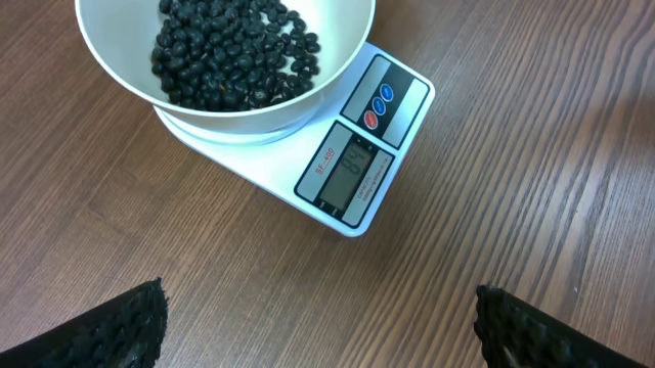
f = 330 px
<question>how far forward along the approach axis is the scale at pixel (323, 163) relative to the finger tips
(in centimetres)</question>
<answer>16.4</answer>
<question>I need the approach-axis distance from the fingertips to the bowl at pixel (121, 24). (in centimetres)</question>
<answer>15.7</answer>
<question>To grab the bowl, do I steer left or right?</question>
<answer>left</answer>
<question>gripper axis vs the scale: inside 4 cm?</question>
<answer>Yes</answer>
